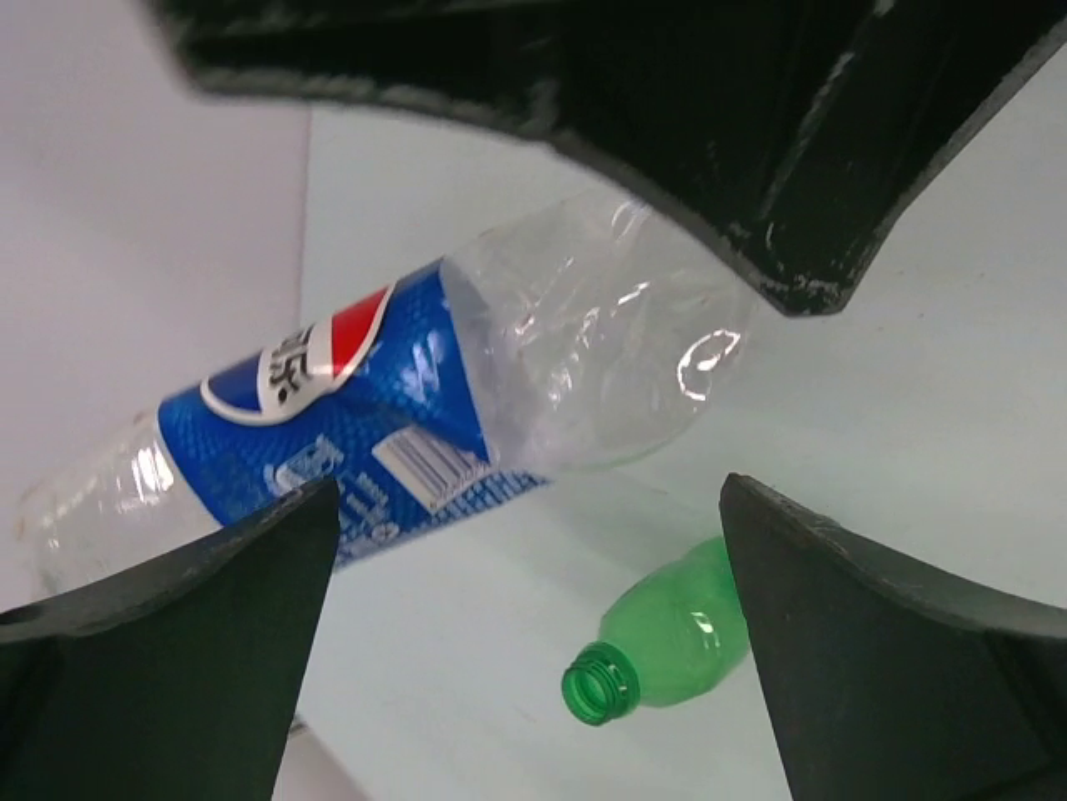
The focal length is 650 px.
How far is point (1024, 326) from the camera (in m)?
0.29
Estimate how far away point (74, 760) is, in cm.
6.6
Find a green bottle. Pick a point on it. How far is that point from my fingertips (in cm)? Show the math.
Where the fingertips would meet: at (531, 483), depth ≈ 14.9 cm
Green bottle: at (676, 638), depth ≈ 28.6 cm
Forward = object depth - fingertip depth = 28.6 - 14.9 = 13.7 cm
Right of the fingertips ≈ 6.2 cm
Down from the fingertips ≈ 8.5 cm
Total distance = √(forward² + right² + down²) = √(13.7² + 6.2² + 8.5²) = 17.3 cm
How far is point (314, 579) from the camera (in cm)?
13.0
